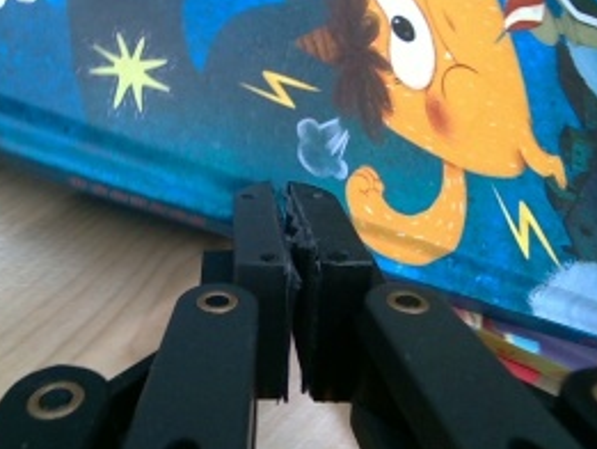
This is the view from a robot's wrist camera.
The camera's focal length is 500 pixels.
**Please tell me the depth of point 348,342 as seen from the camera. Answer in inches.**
3.2 inches from the camera.

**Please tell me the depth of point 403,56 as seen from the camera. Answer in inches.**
6.6 inches from the camera.

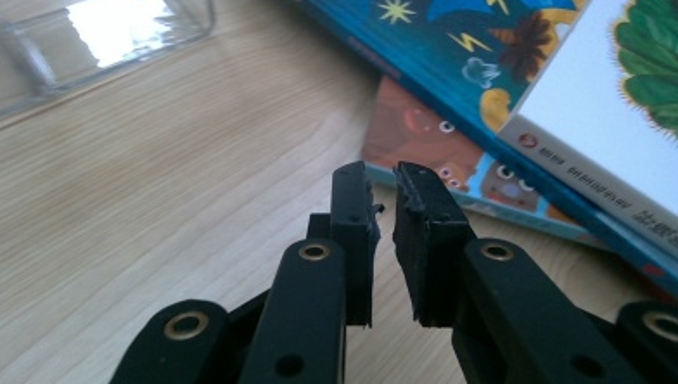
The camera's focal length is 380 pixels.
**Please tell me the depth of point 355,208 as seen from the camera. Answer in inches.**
3.2 inches from the camera.

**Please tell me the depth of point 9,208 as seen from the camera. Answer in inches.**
5.5 inches from the camera.

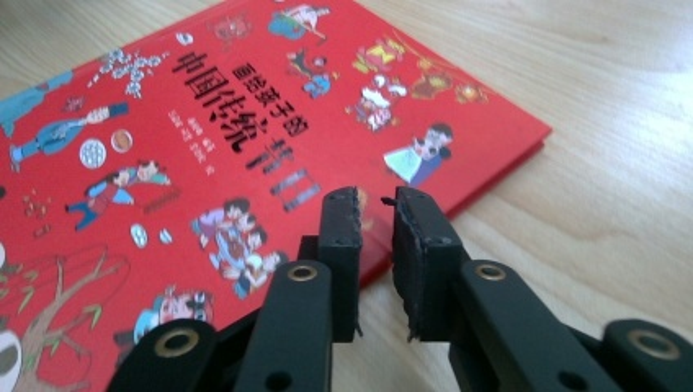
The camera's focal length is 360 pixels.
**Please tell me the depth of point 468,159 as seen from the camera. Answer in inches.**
5.1 inches from the camera.

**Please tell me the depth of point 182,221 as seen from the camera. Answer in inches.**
4.9 inches from the camera.

